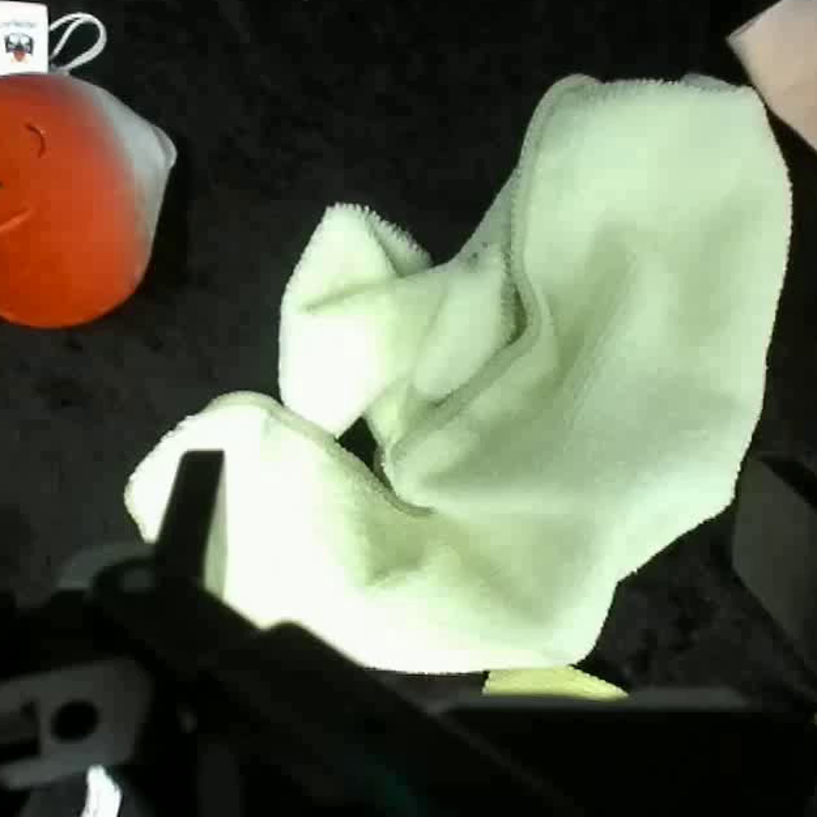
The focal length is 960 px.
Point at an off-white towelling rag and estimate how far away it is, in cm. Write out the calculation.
Position in the image: (543, 364)
Edge pixels: (321, 222), (714, 513)
Size in the image = sqrt((714 - 321)**2 + (513 - 222)**2) = 489 px
True size ~ 14.6 cm
Distance from the camera = focal length * true size / size in the image = 960 * 14.6 / 489 = 28.7 cm
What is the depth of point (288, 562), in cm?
33.0
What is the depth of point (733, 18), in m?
0.31
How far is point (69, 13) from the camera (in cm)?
33.6
